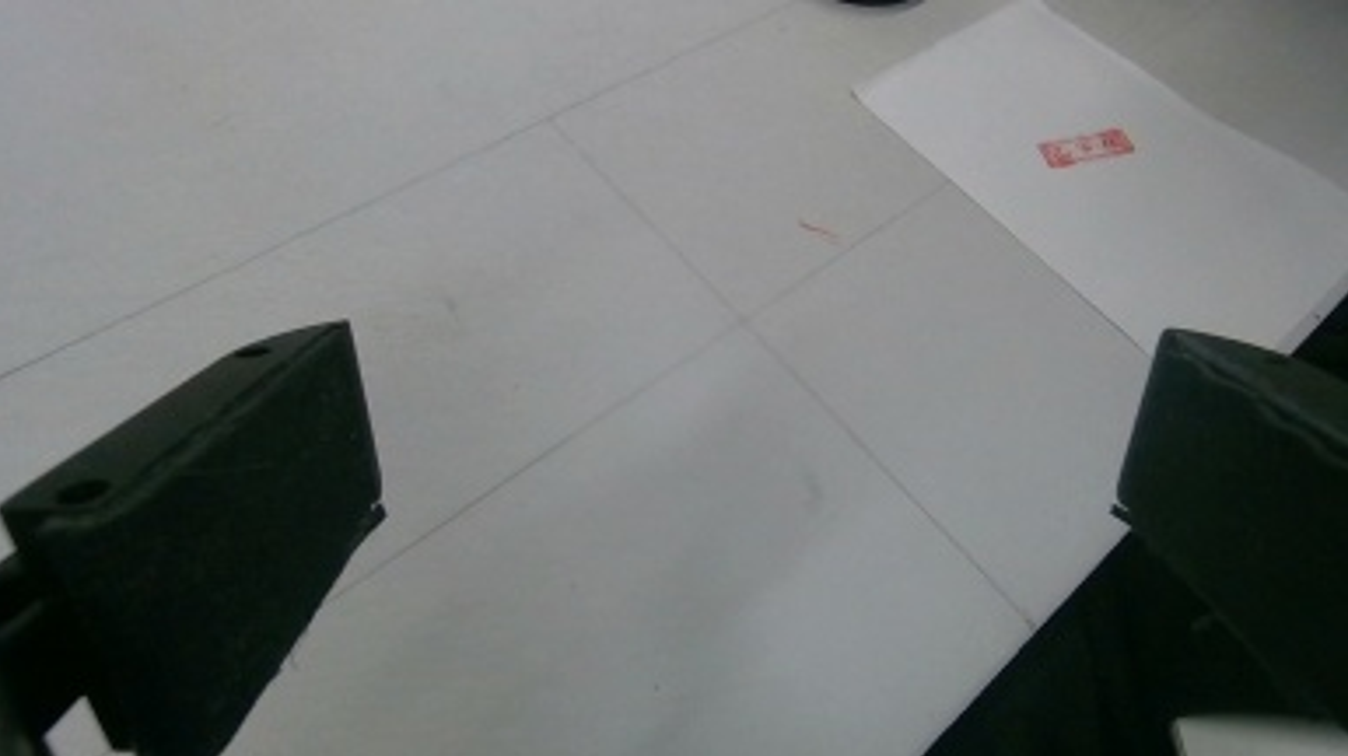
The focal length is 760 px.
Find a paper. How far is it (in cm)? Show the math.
Pixel: (1195, 232)
Edges: (923, 56), (1310, 314)
Size in the image = sqrt((1310 - 923)^2 + (314 - 56)^2) = 465 px
Real size ≈ 15.2 cm
Depth = focal length * real size / size in the image = 760 * 15.2 / 465 = 24.8 cm
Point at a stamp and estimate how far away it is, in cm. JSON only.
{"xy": [1066, 152], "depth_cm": 25.8}
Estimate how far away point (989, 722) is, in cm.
17.3
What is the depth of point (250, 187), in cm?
20.9
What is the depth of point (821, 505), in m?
0.19
